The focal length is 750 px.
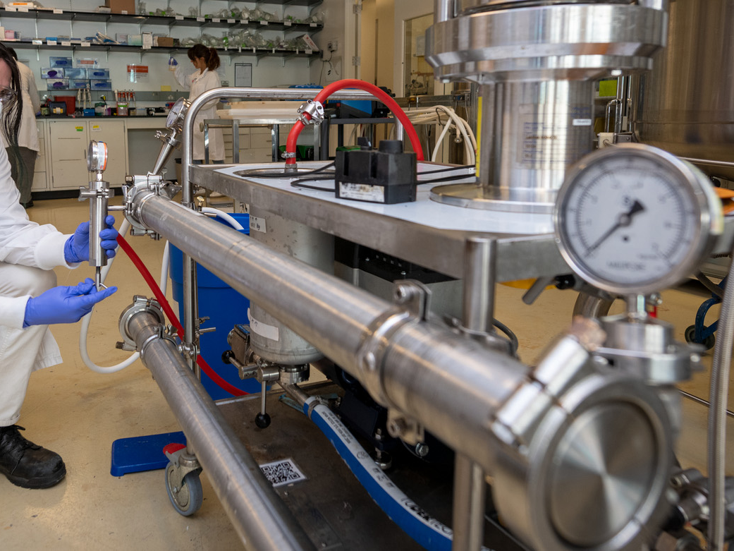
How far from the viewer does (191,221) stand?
2.99 ft

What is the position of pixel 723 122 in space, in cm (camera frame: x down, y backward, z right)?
(-26, -136, 59)

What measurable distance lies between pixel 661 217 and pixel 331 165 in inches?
34.3

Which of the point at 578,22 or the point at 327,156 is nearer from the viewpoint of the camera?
the point at 578,22

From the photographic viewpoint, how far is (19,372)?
4.81 ft

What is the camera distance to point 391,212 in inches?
29.5

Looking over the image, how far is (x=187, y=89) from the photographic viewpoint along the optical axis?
22.4ft

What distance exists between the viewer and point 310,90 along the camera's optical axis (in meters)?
1.42

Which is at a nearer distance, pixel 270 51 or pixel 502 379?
pixel 502 379

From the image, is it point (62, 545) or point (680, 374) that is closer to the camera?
point (680, 374)

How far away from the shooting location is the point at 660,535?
71 centimetres

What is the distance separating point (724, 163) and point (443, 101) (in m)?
3.34

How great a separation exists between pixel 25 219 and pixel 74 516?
0.66 meters

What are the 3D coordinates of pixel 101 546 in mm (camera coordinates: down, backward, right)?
(461, -1225, -450)

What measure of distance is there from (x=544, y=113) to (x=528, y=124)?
0.02m

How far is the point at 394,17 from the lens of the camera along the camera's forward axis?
6.60 m

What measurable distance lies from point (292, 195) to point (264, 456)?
1.93ft

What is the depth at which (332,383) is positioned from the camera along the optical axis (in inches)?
62.5

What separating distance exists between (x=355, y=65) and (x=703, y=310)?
17.5ft

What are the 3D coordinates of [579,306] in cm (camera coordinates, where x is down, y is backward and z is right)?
(6, -153, 41)

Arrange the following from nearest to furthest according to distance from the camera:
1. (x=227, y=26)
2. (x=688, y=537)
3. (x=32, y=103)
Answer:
(x=688, y=537) < (x=32, y=103) < (x=227, y=26)

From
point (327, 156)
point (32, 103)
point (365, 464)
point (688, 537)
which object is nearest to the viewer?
point (688, 537)

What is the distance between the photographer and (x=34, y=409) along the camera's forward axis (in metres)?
1.76
